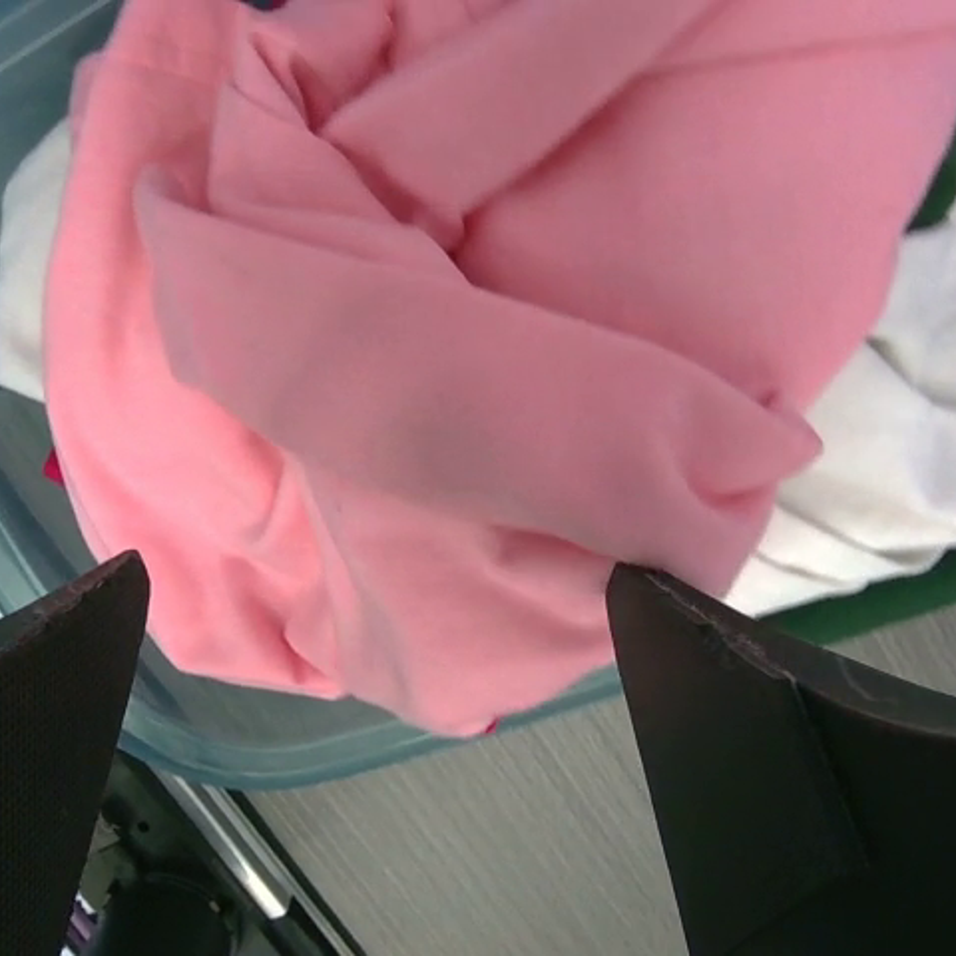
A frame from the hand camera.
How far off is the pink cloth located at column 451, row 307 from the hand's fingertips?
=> about 52mm
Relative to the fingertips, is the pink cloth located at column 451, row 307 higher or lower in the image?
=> higher
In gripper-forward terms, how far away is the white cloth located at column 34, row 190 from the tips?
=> about 142mm
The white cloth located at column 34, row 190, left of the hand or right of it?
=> left
